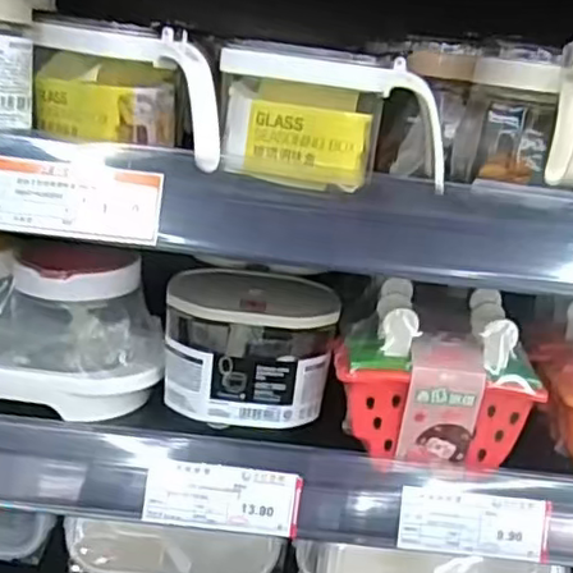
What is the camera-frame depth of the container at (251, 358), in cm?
51.9
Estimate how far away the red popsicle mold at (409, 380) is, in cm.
50.8
